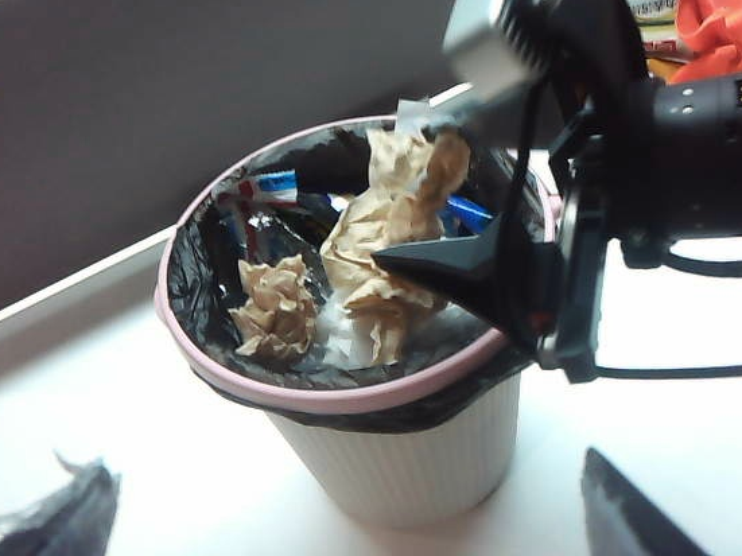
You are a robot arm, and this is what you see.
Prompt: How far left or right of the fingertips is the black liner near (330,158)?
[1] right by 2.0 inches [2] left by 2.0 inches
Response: [2] left by 2.0 inches

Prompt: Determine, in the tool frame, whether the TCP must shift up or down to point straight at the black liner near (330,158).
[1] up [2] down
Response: [2] down

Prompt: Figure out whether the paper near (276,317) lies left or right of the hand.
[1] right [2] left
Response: [2] left

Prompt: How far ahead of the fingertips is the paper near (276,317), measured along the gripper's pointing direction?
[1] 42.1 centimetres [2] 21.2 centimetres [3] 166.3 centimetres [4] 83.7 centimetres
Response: [2] 21.2 centimetres

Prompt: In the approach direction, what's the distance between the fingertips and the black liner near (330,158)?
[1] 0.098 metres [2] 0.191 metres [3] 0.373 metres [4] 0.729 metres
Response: [3] 0.373 metres

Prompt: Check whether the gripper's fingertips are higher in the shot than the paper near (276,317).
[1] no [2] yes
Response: [1] no

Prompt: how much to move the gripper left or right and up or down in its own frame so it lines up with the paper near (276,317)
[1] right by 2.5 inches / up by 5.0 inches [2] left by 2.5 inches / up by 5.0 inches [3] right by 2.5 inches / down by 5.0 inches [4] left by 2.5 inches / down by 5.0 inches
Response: [4] left by 2.5 inches / down by 5.0 inches

